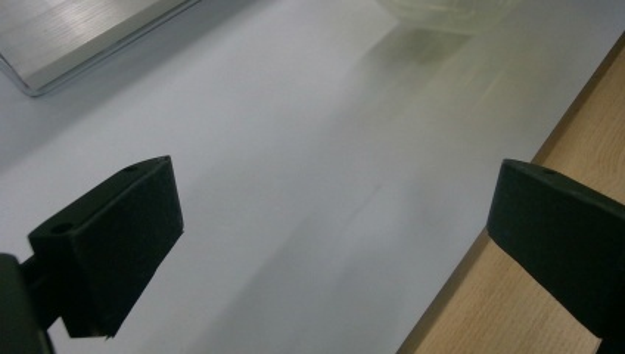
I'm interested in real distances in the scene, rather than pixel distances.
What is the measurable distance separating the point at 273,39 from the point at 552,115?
0.169 metres

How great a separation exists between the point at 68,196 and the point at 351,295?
148 millimetres

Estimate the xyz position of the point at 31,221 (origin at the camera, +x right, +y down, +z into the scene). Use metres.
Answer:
(-0.137, 0.022, 0.155)

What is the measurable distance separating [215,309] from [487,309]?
0.354ft

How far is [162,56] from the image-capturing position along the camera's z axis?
8.51 inches

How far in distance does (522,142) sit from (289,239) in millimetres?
120

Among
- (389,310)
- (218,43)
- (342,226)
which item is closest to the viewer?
(389,310)

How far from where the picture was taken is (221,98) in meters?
0.189

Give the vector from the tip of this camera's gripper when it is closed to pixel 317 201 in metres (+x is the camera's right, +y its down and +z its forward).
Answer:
(-0.008, 0.009, 0.034)

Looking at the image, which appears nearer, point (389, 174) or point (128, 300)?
point (128, 300)

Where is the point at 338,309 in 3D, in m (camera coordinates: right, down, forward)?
(0.010, 0.049, 0.120)

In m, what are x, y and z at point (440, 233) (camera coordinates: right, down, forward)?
(0.053, 0.023, 0.132)

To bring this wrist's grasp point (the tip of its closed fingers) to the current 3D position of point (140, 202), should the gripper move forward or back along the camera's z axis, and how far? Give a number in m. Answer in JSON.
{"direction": "back", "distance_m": 0.036}

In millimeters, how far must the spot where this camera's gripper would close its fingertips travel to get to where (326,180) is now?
40

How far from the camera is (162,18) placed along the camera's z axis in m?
0.232

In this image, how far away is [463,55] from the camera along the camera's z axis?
0.620 ft

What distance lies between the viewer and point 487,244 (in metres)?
0.141

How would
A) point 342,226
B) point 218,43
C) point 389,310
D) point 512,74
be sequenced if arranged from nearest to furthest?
point 389,310 < point 342,226 < point 512,74 < point 218,43

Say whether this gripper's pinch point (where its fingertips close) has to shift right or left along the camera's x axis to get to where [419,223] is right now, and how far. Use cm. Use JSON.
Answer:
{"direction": "right", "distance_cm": 3.5}

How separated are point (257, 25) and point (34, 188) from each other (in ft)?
0.544

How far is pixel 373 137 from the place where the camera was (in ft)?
0.533

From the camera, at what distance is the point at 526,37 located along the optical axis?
0.192 metres

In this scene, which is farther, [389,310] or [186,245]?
[186,245]

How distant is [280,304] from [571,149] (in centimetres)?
16.6

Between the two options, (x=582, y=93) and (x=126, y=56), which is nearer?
(x=582, y=93)

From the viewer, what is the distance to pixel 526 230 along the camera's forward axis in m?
0.071

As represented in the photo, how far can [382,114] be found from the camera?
0.170 meters
